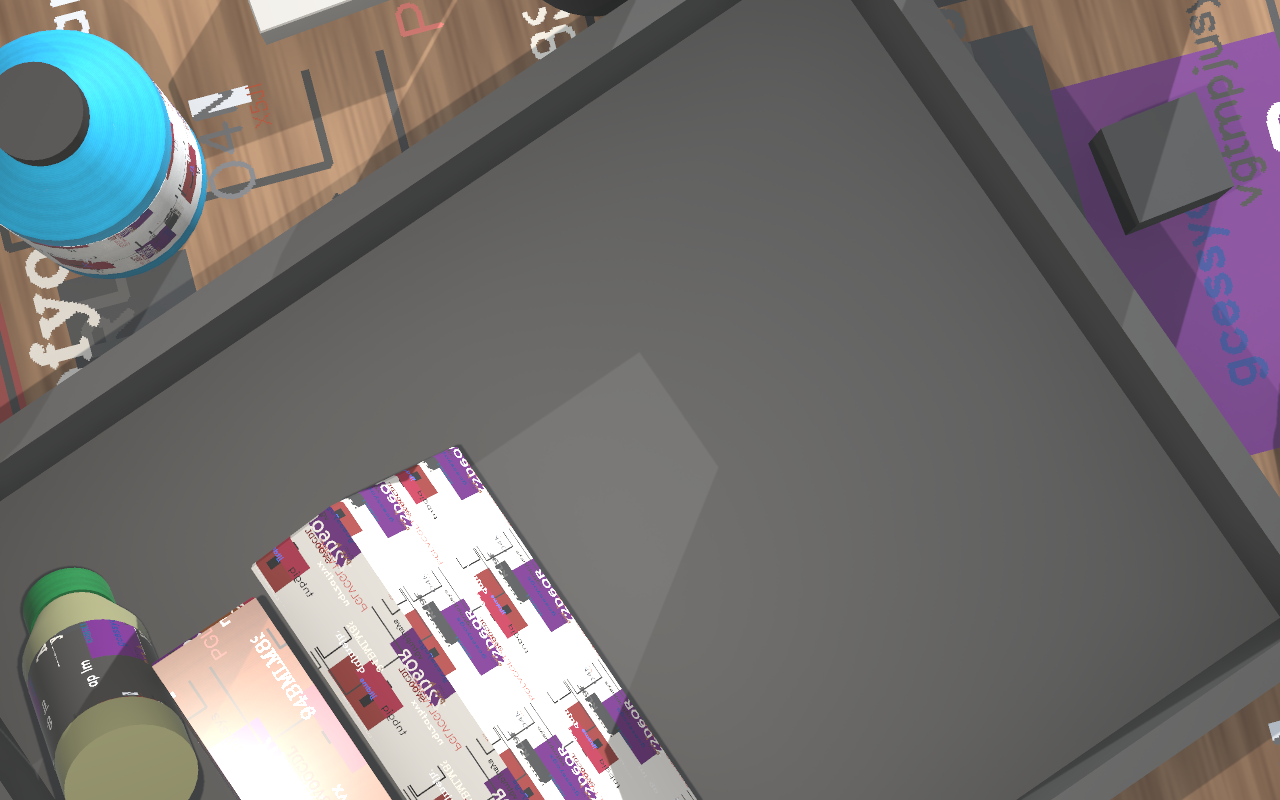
1. How far into the scene is the bottle at (94, 157), counting from the camera? Roughly is fine.
~1091 mm
2. So is pixel (1135, 98) further from the camera than 3000 mm, would you say? Yes or no?
no
3. how far the bottle at (94, 157) from the block at (1160, 163)
Roughly is fine.
~356 mm
4. Pixel (27, 50) and pixel (664, 395): distance? Roughly is fine.
~251 mm
5. Length of the straight line joining pixel (41, 17) and pixel (1055, 272)? Roughly is fine.
~360 mm
